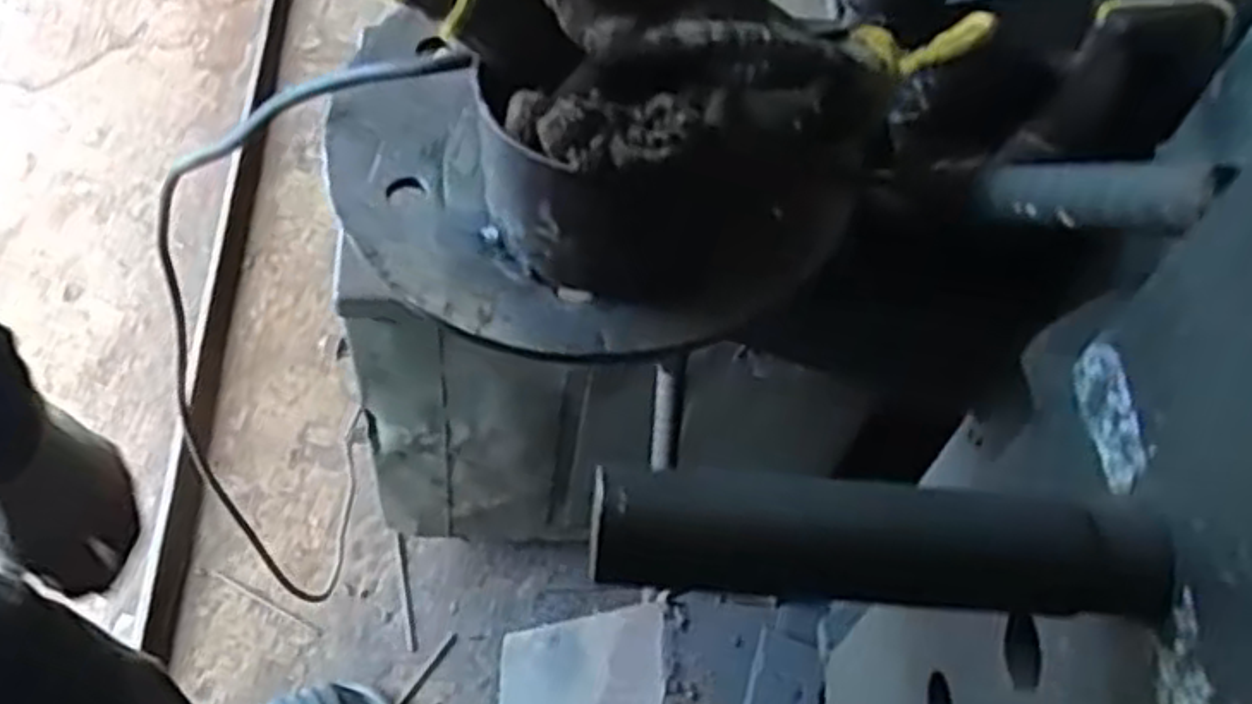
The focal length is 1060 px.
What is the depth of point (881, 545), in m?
0.28
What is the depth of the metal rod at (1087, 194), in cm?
33.6
